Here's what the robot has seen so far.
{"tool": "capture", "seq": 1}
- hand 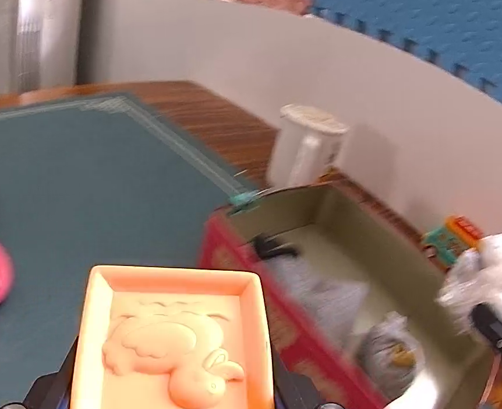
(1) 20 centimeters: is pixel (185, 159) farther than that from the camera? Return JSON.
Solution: {"estimate": true}
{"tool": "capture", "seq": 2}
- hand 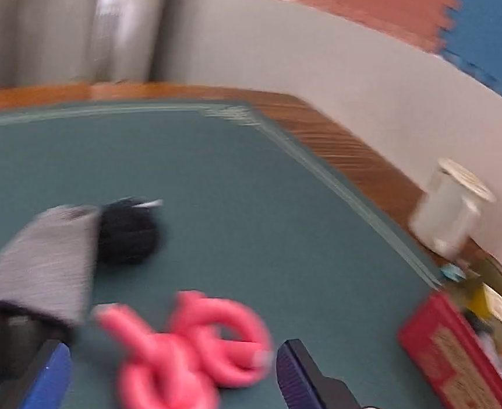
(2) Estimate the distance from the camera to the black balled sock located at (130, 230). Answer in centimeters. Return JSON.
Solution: {"estimate_cm": 22.8}
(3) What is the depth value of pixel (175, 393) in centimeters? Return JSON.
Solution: {"estimate_cm": 16.6}
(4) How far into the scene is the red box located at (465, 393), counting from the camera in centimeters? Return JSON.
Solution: {"estimate_cm": 21.7}
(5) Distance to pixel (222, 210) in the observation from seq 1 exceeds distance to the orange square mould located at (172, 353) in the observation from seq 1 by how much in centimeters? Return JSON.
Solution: {"estimate_cm": 19.6}
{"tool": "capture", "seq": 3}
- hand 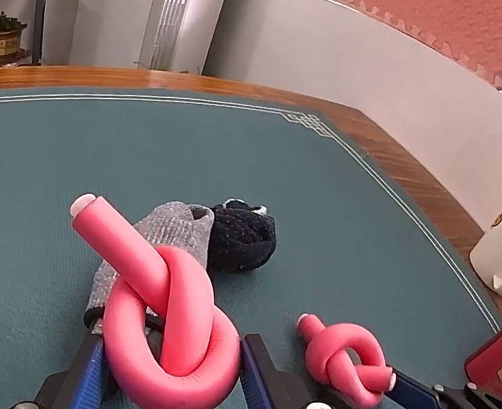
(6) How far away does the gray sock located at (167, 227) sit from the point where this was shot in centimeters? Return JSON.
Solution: {"estimate_cm": 19.6}
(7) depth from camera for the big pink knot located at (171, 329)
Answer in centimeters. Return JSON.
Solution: {"estimate_cm": 10.6}
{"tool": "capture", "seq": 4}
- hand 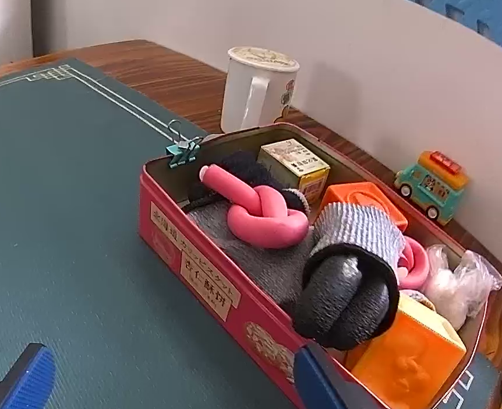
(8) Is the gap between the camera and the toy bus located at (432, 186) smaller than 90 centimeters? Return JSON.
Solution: {"estimate": true}
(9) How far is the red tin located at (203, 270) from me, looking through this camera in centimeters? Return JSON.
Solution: {"estimate_cm": 21.6}
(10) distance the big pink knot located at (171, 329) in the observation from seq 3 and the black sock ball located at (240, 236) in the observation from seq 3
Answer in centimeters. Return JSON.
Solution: {"estimate_cm": 12.4}
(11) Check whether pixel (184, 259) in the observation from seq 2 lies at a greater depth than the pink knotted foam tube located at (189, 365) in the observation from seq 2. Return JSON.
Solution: {"estimate": true}
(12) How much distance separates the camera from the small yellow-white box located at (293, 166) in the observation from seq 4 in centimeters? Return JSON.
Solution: {"estimate_cm": 30.6}
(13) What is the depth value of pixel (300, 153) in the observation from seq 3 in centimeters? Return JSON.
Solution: {"estimate_cm": 46.1}
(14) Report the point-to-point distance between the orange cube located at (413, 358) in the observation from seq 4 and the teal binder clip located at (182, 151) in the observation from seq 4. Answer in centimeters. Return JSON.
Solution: {"estimate_cm": 20.9}
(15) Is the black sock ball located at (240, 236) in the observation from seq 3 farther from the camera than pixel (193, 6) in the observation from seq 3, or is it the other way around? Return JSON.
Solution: {"estimate": "pixel (193, 6) in the observation from seq 3"}
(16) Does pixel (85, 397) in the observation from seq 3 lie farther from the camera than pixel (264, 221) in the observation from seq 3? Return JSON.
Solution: {"estimate": false}
